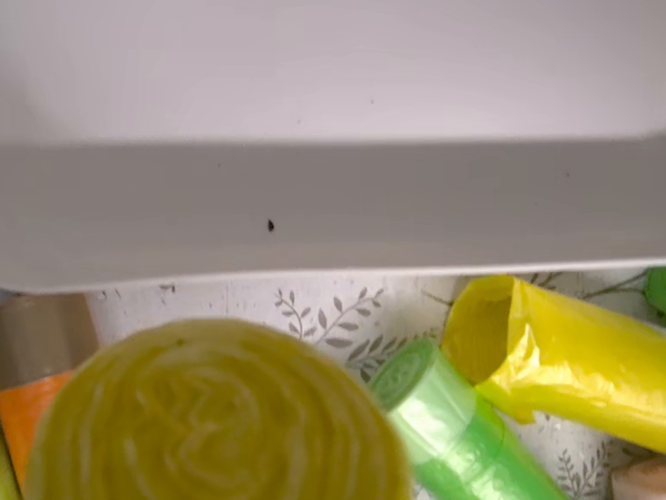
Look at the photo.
what is distance of the surface at (x=477, y=126) to the camera
(Unit: cm) Just the number.
29.2
At what distance from the camera does the surface at (x=611, y=386) appear (cm)? Just the number.
26.0
What distance separates the surface at (x=185, y=126) from the camera (cm)? Just the number.
24.7
please estimate depth for the surface at (x=123, y=117)
(Unit: cm) Just the number.
23.9
What is the distance between the camera and the surface at (x=406, y=112) (cm)? Just the number.
28.1
Is the surface at (x=418, y=58) more than 17 cm from where the picture was taken?
yes
what is distance of the surface at (x=309, y=284) to the camera
(Unit: cm) Just the number.
26.7
Let me check the distance from the surface at (x=123, y=117) to the surface at (x=309, y=284). (Unit: cm) Just the number.
10.6
